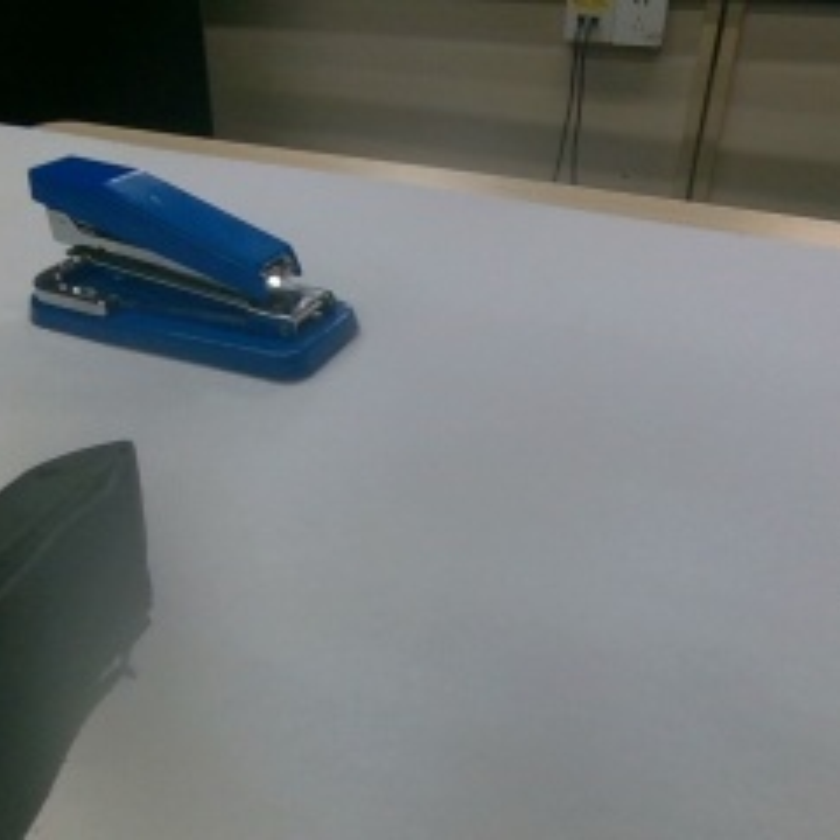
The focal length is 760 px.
Q: Estimate the physical length of the stapler at (169,285) from the picture. In mm, please. Digits only.
A: 121
Q: The stapler at (169,285) — depth (mm)? Digits only.
A: 287
Q: What width must the gripper clear to close on the stapler at (169,285) (mm)? Digits only.
A: 59
